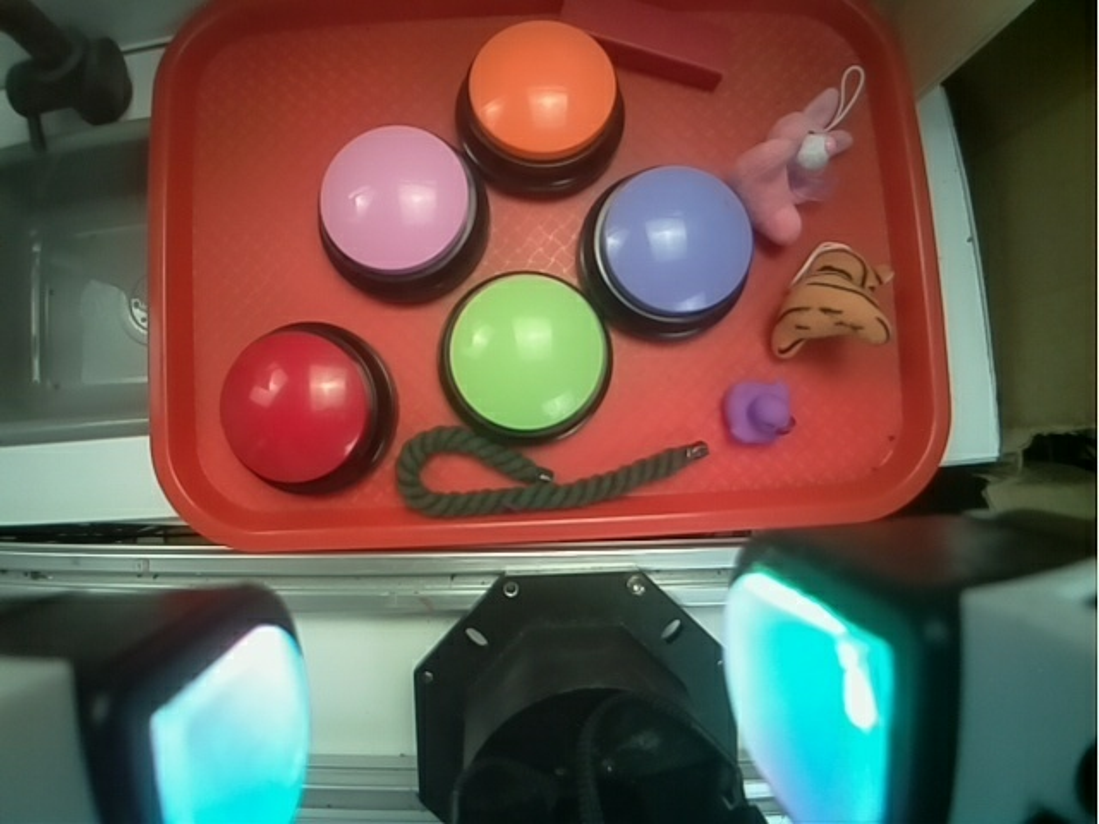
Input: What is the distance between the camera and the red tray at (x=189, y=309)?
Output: 29.0 centimetres
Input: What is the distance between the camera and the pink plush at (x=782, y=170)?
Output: 26.8 centimetres
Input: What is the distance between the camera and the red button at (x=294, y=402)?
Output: 25.9 centimetres
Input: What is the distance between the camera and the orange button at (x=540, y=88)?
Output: 26.5 centimetres
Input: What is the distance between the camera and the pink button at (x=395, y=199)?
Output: 26.4 centimetres
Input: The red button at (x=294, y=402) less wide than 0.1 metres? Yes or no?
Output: yes
